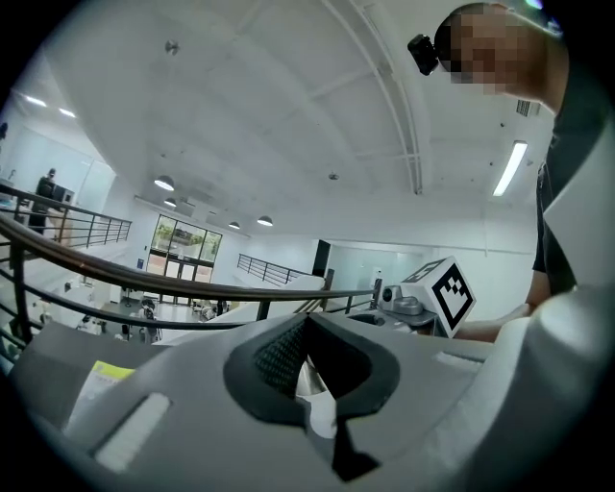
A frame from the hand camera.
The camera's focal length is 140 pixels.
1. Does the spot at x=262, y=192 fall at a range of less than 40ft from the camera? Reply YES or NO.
YES
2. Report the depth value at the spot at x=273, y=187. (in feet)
15.5ft
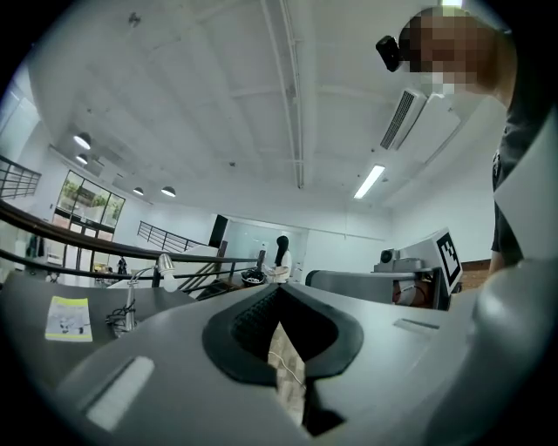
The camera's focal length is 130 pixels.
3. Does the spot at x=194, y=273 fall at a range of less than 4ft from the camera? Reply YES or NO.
NO
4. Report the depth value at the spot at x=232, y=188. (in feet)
14.8ft
